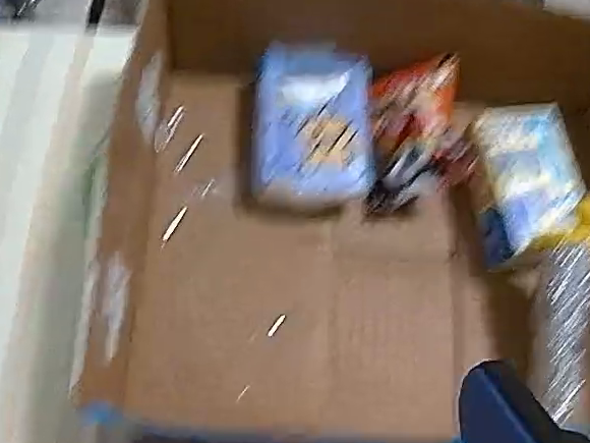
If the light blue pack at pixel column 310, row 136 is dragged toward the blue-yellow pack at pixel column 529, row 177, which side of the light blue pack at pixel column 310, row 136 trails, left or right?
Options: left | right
left
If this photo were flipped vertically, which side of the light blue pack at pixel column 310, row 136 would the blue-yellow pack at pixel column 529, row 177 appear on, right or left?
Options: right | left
right
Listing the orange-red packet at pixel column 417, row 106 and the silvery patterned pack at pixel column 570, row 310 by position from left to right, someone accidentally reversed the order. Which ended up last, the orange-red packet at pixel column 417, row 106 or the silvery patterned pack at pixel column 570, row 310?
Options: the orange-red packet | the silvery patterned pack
the orange-red packet
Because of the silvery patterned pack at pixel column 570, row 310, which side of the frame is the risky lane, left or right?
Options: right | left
right
